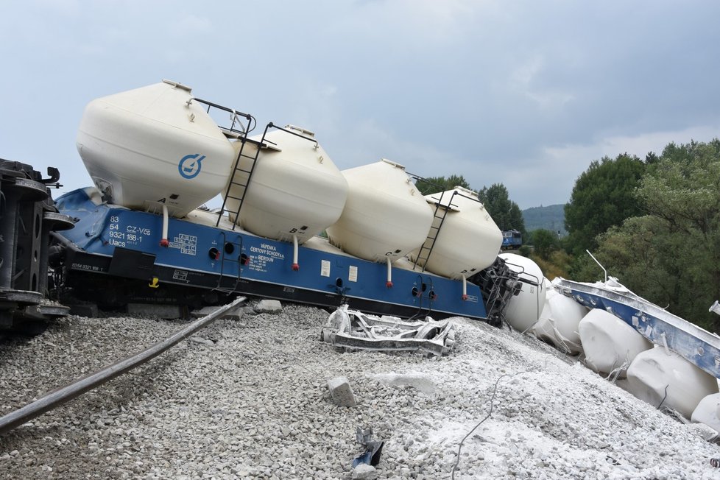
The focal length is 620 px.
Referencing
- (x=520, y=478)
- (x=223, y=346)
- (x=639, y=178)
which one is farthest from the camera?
(x=639, y=178)

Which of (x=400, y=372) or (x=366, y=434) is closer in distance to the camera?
(x=366, y=434)

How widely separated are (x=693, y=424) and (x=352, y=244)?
7.11 m

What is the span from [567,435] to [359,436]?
217 centimetres

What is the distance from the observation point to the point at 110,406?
19.0ft

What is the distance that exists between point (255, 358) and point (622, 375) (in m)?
9.57

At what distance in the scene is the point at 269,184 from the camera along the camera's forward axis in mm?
11469

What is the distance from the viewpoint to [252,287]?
11469mm

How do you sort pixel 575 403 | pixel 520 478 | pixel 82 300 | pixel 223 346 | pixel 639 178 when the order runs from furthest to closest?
pixel 639 178 > pixel 82 300 > pixel 223 346 > pixel 575 403 > pixel 520 478

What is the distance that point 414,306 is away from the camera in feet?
46.3

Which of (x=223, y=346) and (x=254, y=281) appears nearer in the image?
(x=223, y=346)

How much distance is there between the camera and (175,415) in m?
5.97

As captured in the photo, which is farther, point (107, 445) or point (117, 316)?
point (117, 316)

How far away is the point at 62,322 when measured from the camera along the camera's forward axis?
7840 mm

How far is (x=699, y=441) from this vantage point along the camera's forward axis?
26.3 ft

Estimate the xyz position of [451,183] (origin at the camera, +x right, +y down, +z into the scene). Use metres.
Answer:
(7.83, -4.81, 53.22)

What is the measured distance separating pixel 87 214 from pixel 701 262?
19992mm

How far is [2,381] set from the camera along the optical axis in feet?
19.2

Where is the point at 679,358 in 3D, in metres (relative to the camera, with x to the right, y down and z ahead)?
(6.36, 2.36, 12.38)

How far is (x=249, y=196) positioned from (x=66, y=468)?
7.42 meters

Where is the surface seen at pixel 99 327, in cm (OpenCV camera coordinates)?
(-341, 114, 812)

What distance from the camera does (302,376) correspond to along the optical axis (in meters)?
7.30

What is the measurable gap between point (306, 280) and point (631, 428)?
674 cm
